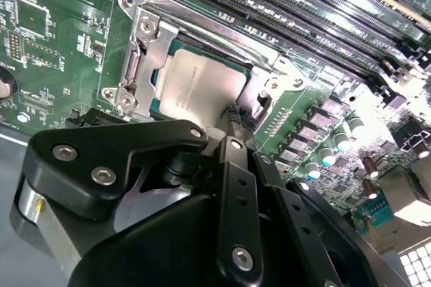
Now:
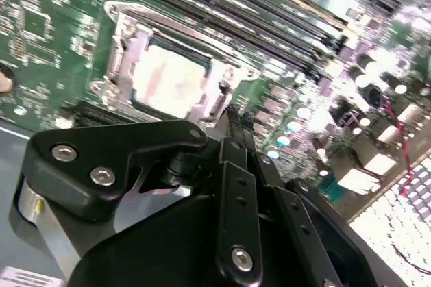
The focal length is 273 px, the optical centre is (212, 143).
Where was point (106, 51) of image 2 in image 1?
[120, 53]
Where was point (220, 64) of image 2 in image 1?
[261, 71]
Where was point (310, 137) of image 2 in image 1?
[360, 155]
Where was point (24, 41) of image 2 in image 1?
[21, 39]
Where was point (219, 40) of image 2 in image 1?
[263, 43]
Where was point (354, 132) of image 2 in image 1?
[420, 155]
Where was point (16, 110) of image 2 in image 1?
[18, 117]
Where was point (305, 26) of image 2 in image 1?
[378, 26]
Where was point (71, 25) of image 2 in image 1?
[76, 20]
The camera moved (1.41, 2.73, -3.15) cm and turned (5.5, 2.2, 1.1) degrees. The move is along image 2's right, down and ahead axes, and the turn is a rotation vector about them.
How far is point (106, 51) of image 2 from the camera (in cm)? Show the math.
Same point in image 1: (120, 53)
Lens distortion: small
Without the rotation = (120, 53) rotated by (-5.5, -2.2, -1.1) degrees = (109, 82)
Disparity in y = 82 - 51 = 31 px
Pixels from centre = 82 - 143 = -61 px
Depth = (focal length * move down - pixels from centre * move ahead) / disparity = (273 * 2.73 - (-61) * (-3.15)) / 31 = (745.29 - 192.15) / 31 = 553.14 / 31 = 17.8 cm
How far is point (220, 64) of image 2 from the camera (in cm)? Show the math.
Same point in image 1: (261, 71)
Lens distortion: small
Without the rotation = (261, 71) rotated by (-5.5, -2.2, -1.1) degrees = (248, 98)
Disparity in y = 98 - 64 = 34 px
Pixels from centre = 98 - 143 = -45 px
Depth = (focal length * move down - pixels from centre * move ahead) / disparity = (273 * 2.73 - (-45) * (-3.15)) / 34 = (745.29 - 141.75) / 34 = 603.54 / 34 = 17.8 cm
